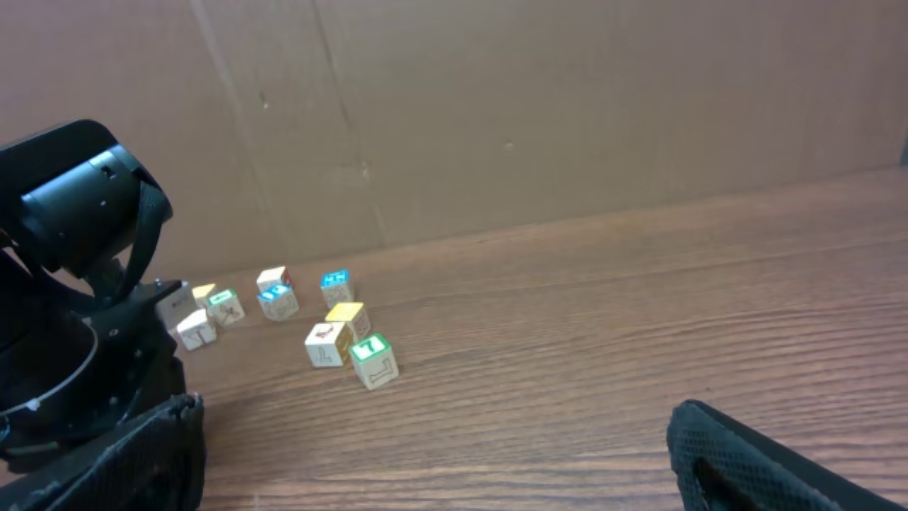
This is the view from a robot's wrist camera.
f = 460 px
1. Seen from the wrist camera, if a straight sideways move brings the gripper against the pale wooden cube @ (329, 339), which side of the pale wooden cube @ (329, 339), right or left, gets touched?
right
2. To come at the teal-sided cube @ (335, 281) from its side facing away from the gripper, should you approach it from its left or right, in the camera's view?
left
